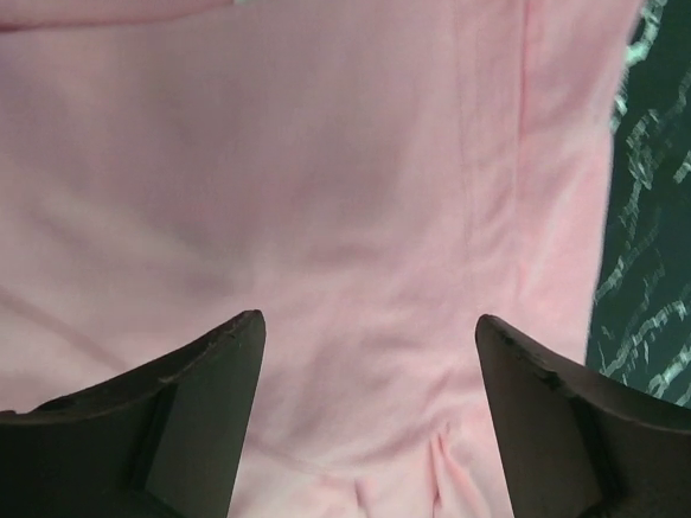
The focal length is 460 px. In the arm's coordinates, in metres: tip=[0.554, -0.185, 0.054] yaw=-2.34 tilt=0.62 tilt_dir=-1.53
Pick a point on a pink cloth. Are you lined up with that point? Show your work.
Pink cloth: at (381, 176)
Where the gripper would land if it went straight down: (331, 279)
Offset right in the picture ~ 0.020 m
Offset up in the picture ~ 0.039 m
Picture right, in the arm's axes = (cos(yaw), sin(yaw)) = (cos(-2.34), sin(-2.34)) = (-0.696, -0.718)
Picture up, in the arm's axes = (-sin(yaw), cos(yaw)) = (0.718, -0.696)
Move = offset right * picture right + offset up * picture up = 0.020 * (-0.696, -0.718) + 0.039 * (0.718, -0.696) = (0.014, -0.042) m
Goal = tip + move = (0.554, -0.185) + (0.014, -0.042) = (0.568, -0.227) m
Length of the move = sqrt(0.014**2 + (-0.042)**2) = 0.044 m
Lined up (within 0.02 m)? 0.044 >= 0.02, so no
